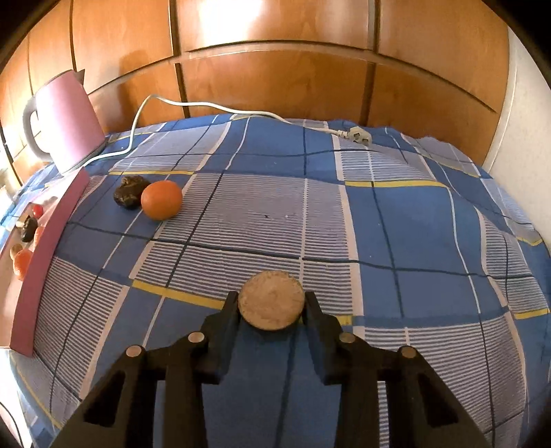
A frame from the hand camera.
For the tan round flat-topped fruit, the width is 3 cm.
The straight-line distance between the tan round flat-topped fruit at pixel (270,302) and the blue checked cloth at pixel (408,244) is 14 cm.
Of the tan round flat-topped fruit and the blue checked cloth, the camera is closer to the tan round flat-topped fruit.
